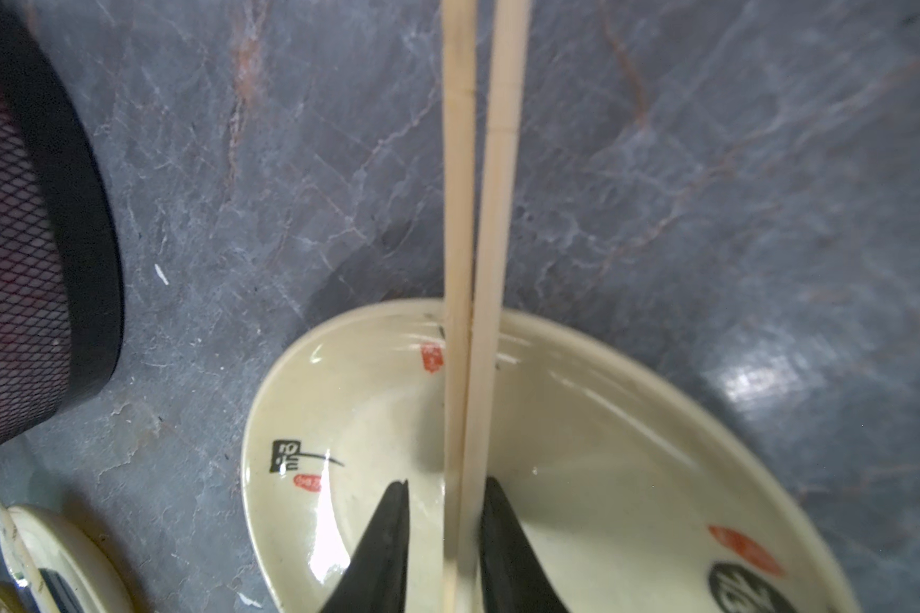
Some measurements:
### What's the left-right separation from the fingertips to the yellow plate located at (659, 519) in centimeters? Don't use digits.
five centimetres right

